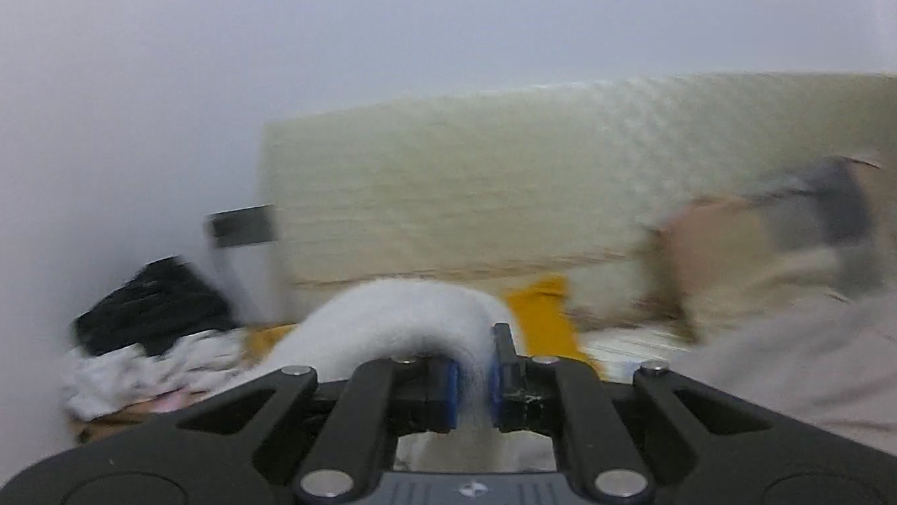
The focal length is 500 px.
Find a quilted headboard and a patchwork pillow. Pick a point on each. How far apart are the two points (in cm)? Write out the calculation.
Quilted headboard: at (489, 190), depth ≈ 98.6 cm
Patchwork pillow: at (807, 232), depth ≈ 86.8 cm
Difference across the image ≈ 67.4 cm
Depth difference = 98.6 - 86.8 = 11.8 cm
Total distance = sqrt(difference across the image^2 + depth difference^2) = sqrt(67.4^2 + 11.8^2) = 68.4 cm
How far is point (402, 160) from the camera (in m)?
0.98
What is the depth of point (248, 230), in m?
1.07
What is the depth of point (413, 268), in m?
0.99
